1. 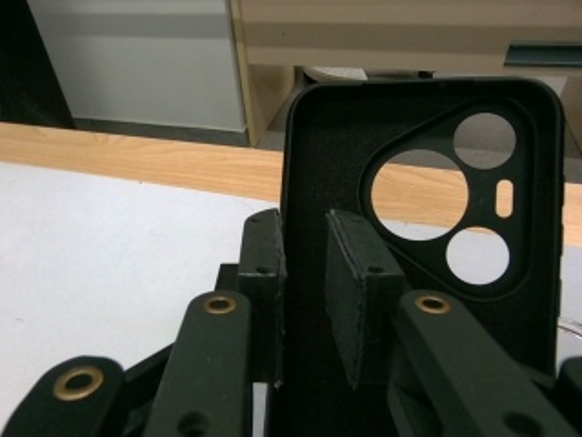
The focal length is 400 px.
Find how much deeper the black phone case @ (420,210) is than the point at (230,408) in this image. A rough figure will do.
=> 237mm
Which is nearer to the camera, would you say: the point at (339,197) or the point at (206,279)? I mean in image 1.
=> the point at (339,197)
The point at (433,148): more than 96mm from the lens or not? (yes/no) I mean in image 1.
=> yes
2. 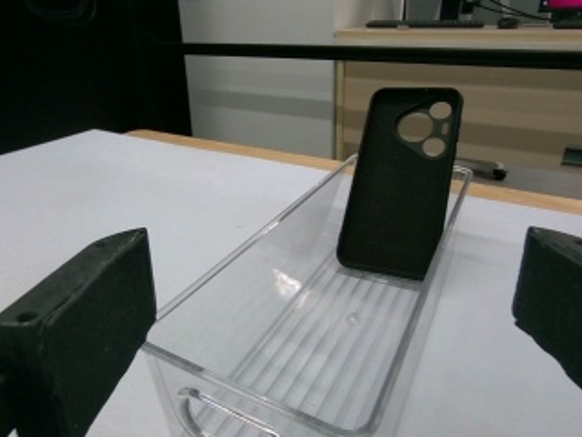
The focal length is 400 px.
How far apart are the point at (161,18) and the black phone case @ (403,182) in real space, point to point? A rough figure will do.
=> 1500mm
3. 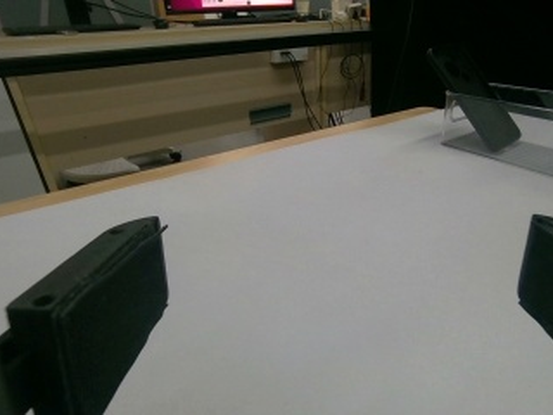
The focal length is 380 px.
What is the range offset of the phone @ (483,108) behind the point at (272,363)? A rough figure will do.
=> 232mm
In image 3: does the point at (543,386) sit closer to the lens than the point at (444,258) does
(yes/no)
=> yes
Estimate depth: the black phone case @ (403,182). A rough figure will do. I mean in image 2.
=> 322mm
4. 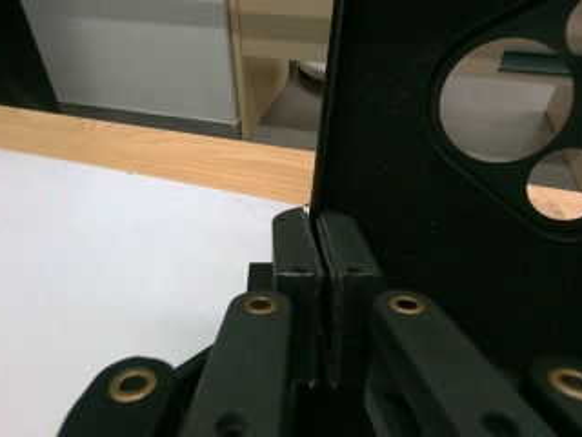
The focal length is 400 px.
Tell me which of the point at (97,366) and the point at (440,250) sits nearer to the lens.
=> the point at (440,250)
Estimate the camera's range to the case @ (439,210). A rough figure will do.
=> 125mm
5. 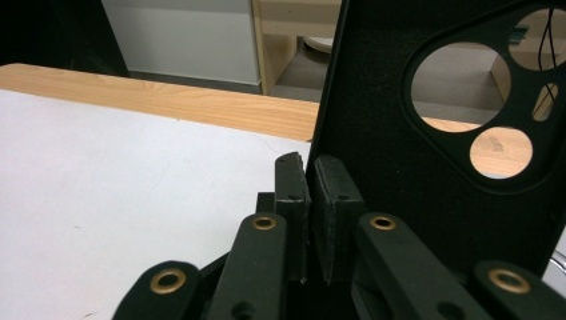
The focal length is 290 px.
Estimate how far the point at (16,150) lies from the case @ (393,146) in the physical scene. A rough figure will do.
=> 330mm
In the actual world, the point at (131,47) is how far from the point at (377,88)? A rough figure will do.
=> 1741mm
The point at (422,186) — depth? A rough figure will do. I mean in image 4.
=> 123mm
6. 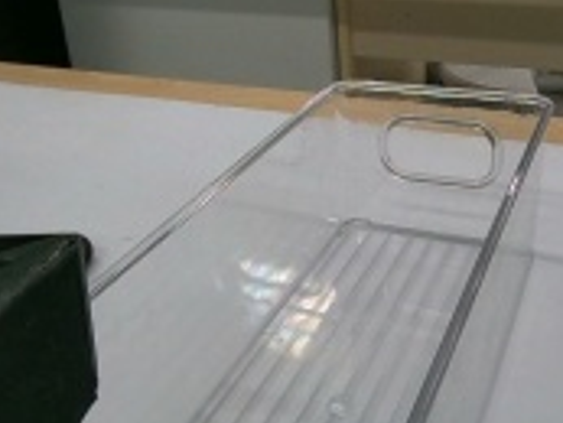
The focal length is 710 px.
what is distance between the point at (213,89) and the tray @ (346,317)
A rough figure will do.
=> 374mm
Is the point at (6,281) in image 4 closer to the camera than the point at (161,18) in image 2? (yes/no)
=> yes
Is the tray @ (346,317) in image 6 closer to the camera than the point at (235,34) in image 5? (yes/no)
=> yes
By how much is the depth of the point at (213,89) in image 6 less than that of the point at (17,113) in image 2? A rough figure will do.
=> 699mm
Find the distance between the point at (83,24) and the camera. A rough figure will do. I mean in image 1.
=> 1361mm
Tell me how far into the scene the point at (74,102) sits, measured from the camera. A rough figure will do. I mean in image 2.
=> 1476mm
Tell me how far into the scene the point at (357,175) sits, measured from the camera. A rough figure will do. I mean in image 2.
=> 333mm
